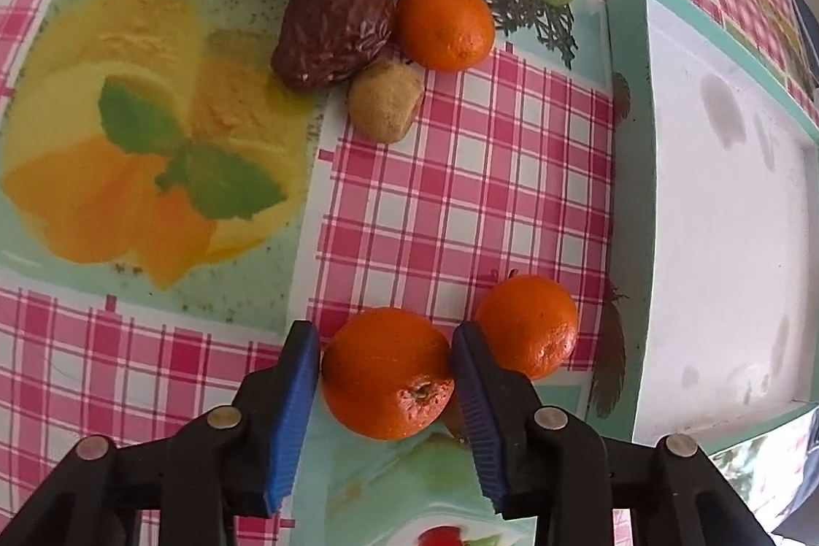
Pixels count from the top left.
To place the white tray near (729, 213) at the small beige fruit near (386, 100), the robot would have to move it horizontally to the left in the image.
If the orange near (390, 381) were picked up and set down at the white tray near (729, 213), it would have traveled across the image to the right.
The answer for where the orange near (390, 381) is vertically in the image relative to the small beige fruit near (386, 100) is down.
